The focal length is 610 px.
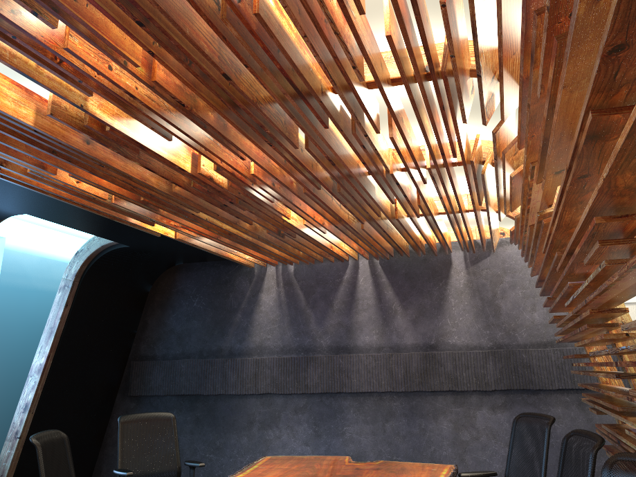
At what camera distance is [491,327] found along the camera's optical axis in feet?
25.2

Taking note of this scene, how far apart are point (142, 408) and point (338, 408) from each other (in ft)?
9.08

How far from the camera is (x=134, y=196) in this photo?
5.04 m

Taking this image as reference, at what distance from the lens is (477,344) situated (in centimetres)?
769

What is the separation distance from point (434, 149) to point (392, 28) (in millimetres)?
1661

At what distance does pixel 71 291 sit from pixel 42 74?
5136mm

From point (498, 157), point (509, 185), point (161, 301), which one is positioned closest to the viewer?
point (498, 157)

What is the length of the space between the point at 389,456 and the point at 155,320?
370 cm

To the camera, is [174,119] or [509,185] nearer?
[174,119]

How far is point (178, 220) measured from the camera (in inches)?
231

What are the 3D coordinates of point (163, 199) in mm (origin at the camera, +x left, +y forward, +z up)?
(1287, 5091, 330)

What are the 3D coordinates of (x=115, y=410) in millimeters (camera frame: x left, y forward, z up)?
(2789, 8910, -2340)

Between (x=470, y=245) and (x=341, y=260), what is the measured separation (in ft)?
5.53

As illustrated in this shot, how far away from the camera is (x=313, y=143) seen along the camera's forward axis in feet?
12.6

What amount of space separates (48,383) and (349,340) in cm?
365

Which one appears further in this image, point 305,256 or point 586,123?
point 305,256

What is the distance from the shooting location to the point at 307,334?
27.3 feet

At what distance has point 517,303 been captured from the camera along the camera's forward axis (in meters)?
7.63

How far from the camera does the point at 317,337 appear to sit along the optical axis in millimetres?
8277

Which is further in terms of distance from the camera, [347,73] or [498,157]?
[498,157]

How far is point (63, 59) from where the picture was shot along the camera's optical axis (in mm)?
2681

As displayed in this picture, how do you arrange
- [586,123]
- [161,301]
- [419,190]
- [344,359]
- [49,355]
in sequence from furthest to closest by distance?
[161,301], [344,359], [49,355], [419,190], [586,123]

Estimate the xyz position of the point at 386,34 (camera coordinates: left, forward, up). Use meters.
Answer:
(-0.30, 2.53, 0.88)
